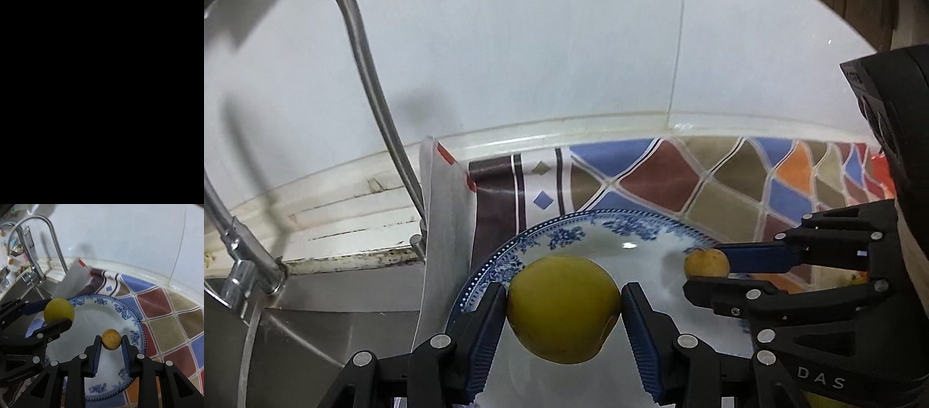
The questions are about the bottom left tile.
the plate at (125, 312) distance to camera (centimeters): 18.5
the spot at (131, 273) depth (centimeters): 21.0
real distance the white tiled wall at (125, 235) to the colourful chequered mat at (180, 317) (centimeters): 21.3
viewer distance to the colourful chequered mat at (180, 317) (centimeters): 16.1
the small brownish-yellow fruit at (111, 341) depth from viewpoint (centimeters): 10.6
